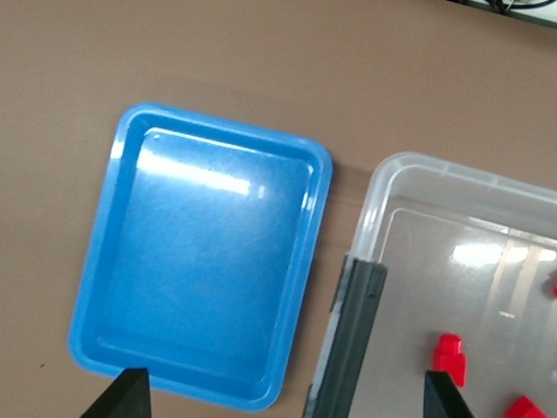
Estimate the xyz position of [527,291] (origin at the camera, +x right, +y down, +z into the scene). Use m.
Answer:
(0.305, 0.101, 0.543)

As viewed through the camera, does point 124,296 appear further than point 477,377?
Yes

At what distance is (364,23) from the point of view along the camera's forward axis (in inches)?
22.69

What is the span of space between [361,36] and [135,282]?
0.418 meters

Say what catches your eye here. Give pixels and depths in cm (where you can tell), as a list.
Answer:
- clear box (491, 186)
- black latch (342, 371): 40.1 cm
- red block (448, 357): 52.1 cm
- empty blue tray (103, 288): 59.4 cm

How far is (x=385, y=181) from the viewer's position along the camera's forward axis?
1.326 feet

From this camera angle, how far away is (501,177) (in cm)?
39.5

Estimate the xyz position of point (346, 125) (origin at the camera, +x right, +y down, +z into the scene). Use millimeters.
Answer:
(85, -103, 575)

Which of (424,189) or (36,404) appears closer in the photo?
(424,189)

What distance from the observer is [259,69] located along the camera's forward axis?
58.9cm

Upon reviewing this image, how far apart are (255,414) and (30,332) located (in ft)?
0.999

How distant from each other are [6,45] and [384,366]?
62.6 cm

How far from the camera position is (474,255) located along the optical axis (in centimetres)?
55.0

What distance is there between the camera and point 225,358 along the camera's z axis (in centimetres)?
58.2

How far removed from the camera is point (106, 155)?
60.6 cm

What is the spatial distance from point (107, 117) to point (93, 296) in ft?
0.734

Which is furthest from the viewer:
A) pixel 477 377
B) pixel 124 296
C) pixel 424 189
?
pixel 124 296

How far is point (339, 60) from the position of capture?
579 mm
